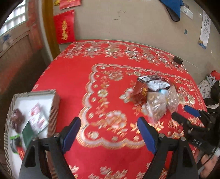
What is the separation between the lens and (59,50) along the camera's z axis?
1.776 ft

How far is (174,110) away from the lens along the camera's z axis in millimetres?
175

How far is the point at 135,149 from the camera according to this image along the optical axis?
0.490 ft

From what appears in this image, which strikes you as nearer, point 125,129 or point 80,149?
point 80,149

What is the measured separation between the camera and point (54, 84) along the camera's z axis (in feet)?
0.787

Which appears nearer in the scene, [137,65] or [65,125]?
[65,125]

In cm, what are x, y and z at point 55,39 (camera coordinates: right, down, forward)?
(-40.8, -42.1, 44.3)

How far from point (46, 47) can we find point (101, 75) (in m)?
0.541

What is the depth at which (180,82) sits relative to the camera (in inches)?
11.50

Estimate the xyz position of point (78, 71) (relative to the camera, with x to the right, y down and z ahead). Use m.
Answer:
(-0.105, -0.080, 0.277)

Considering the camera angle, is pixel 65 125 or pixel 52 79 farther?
pixel 52 79

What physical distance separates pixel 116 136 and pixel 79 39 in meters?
0.641

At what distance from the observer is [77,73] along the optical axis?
0.273 m

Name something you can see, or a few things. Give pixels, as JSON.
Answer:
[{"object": "wall calendar", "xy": [205, 30]}]

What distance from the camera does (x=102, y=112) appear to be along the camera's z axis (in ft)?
0.648

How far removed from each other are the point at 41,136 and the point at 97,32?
2.058 feet

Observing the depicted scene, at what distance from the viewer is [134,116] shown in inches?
7.69

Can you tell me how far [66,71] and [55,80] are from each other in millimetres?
54
